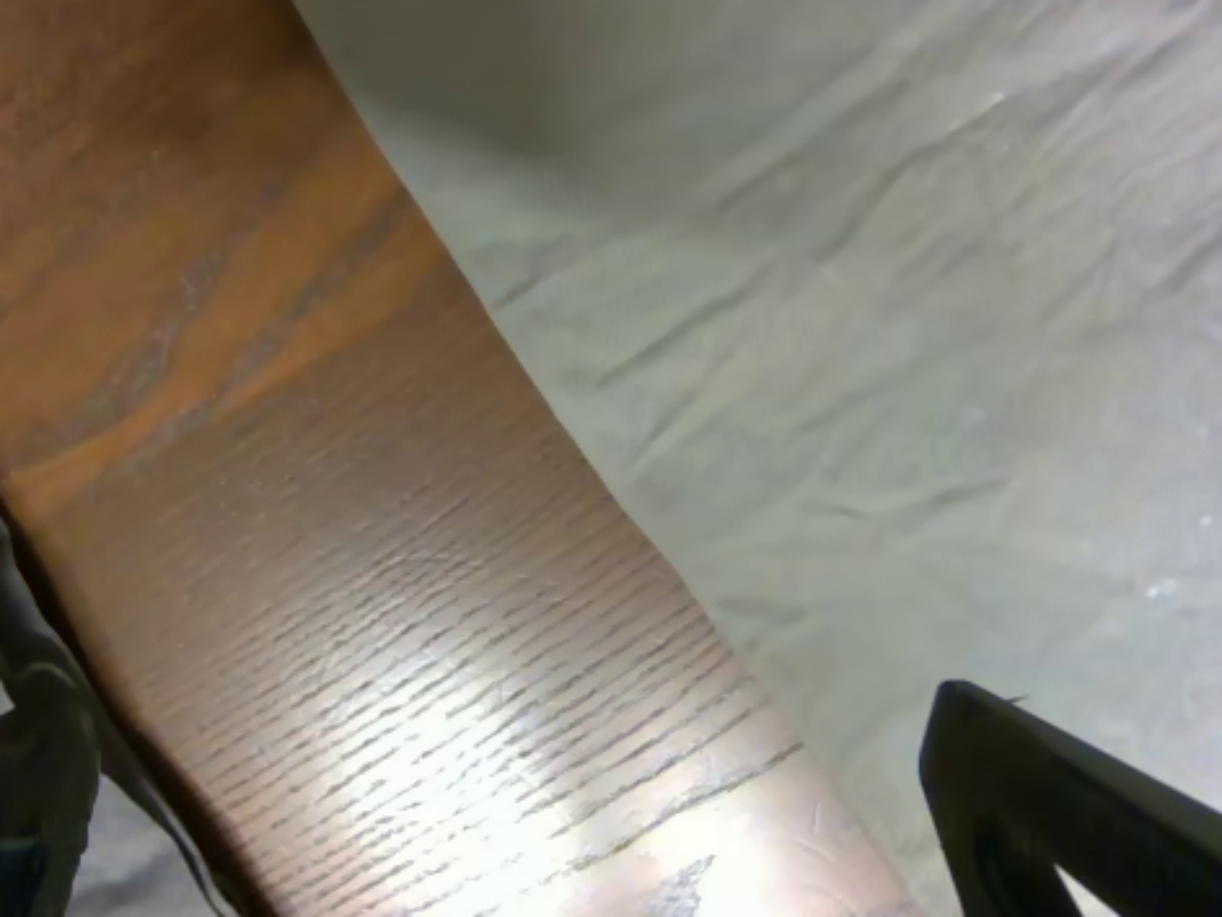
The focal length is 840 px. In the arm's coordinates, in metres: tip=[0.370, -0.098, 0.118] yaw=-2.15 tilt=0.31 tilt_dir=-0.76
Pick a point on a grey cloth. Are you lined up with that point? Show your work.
Grey cloth: at (886, 234)
Going straight down, the gripper lands at: (477, 522)
Error right in the image ≈ 0.093 m
Error up in the image ≈ 0.072 m
Image right, in the arm's axes = (cos(yaw), sin(yaw)) = (cos(-2.15), sin(-2.15)) = (-0.547, -0.837)
Image up, in the arm's axes = (-sin(yaw), cos(yaw)) = (0.837, -0.547)
Move = error right · image right + error up · image up = 0.093 · (-0.547, -0.837) + 0.072 · (0.837, -0.547) = (0.009, -0.117) m
Goal = tip + move = (0.370, -0.098) + (0.009, -0.117) = (0.379, -0.215) m
Distance to move = √(0.009² + (-0.117)²) = 0.117 m
Lined up (within 0.02 m)? 0.117 ≥ 0.02, so no
